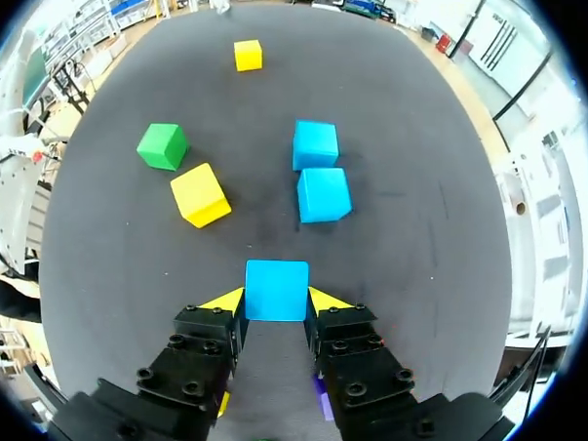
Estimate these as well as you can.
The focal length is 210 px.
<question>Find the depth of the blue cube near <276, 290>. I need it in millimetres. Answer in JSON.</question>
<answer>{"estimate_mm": 99}</answer>
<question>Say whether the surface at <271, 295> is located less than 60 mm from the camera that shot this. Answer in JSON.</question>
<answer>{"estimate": false}</answer>
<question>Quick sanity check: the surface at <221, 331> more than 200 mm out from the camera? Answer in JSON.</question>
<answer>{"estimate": false}</answer>
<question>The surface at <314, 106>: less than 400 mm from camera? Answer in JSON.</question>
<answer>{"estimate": true}</answer>
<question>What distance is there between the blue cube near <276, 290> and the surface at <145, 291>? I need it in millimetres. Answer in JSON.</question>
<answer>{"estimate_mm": 114}</answer>
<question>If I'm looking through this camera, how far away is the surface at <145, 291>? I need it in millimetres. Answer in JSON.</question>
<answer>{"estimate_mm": 126}</answer>
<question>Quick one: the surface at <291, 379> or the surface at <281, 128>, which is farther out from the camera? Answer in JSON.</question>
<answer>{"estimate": "surface at <281, 128>"}</answer>
